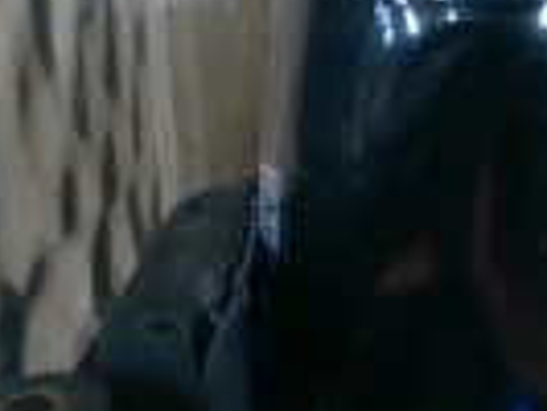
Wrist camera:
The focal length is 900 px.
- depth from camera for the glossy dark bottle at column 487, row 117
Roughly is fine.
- about 3 inches
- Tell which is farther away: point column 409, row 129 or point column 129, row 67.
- point column 129, row 67
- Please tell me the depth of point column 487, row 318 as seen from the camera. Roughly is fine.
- about 3 inches
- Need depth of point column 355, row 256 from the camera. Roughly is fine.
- about 3 inches
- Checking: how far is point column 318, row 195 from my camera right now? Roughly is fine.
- about 3 inches
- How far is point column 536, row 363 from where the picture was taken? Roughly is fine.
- about 3 inches
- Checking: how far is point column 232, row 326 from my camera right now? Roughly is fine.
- about 3 inches
